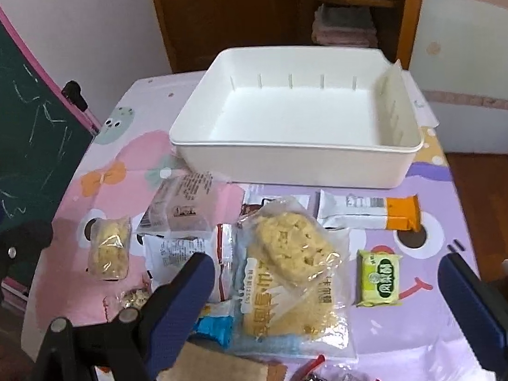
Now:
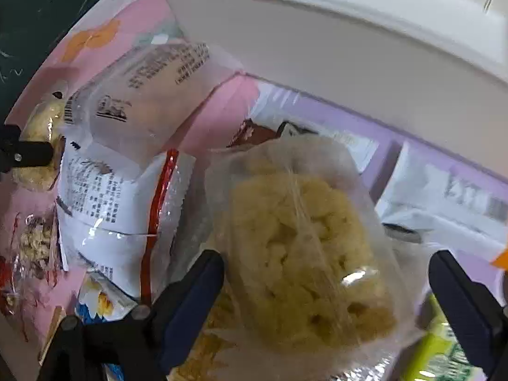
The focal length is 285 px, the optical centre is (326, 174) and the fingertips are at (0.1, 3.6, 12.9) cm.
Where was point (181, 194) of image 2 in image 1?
[229, 242]
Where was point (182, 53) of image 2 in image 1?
[201, 178]
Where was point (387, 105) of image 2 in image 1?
[306, 176]
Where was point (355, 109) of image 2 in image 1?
[293, 183]
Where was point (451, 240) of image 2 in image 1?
[358, 223]
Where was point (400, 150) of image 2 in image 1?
[320, 194]
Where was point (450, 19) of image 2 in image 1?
[332, 108]
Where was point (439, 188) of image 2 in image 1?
[343, 203]
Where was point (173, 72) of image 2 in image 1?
[203, 188]
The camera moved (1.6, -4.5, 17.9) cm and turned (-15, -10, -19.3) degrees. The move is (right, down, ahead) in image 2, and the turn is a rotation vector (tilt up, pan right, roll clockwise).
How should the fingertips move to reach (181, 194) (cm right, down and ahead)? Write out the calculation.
Same point in image 1: (229, 242)
Lens distortion: large, but it mostly cancels out here
With the camera's turn undone = (229, 242) rotated by (15, 10, 19.3) degrees = (279, 140)
Shift in x = 279 − 181 = 98 px
Pixels from centre = 279 − 326 = -47 px
Depth = (focal length × move right − pixels from centre × move ahead) ÷ shift = (285 × 1.6 − (-47) × 17.9) ÷ 98 = (456 − (-841.3)) ÷ 98 = 1297.3 ÷ 98 = 13.2 cm
Right of the camera ≈ -7.3 cm
Down from the camera ≈ 1.0 cm
From the fingertips = (right, down, depth) − fingertips = (-7.3, 1.0, 13.2) − (0.1, 3.6, 12.9) = (-7.4, -2.6, 0.3) cm
Between the fingers? no
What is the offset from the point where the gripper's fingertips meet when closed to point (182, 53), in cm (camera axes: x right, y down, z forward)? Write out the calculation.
Same point in image 1: (201, 178)
Lens distortion: too large to triangulate
Depth ≈ 15.2 cm
Right of the camera ≈ -9.1 cm
Down from the camera ≈ -7.7 cm
From the fingertips = (right, down, depth) − fingertips = (-9.1, -7.7, 15.2) − (0.1, 3.6, 12.9) = (-9.2, -11.3, 2.3) cm
Between the fingers? no
